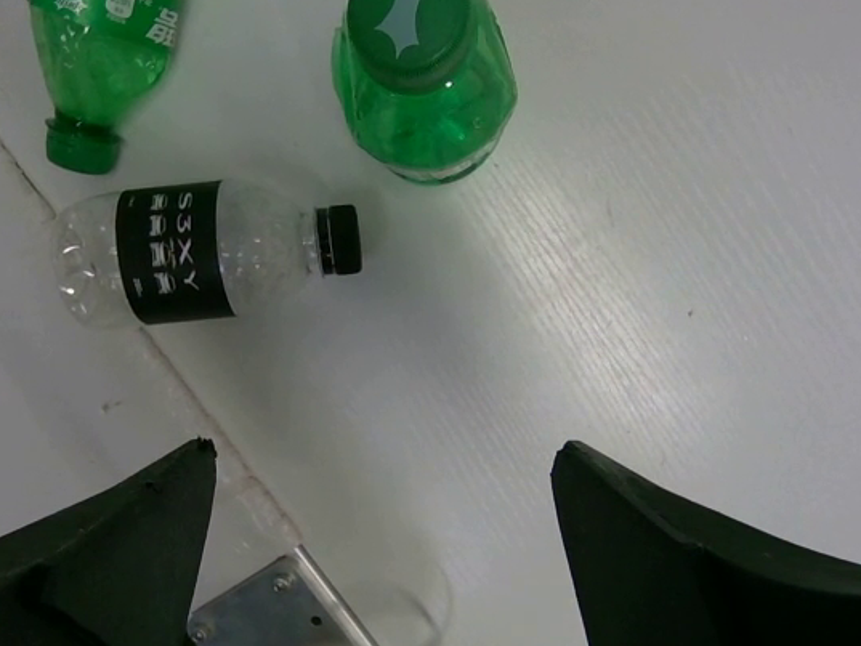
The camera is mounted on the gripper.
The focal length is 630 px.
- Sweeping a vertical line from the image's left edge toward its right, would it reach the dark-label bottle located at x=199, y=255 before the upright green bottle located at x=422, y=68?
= yes
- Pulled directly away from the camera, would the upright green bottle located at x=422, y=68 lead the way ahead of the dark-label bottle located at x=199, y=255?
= no
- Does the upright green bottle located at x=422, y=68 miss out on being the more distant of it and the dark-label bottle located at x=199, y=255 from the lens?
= yes
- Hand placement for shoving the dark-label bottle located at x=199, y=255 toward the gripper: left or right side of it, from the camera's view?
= left
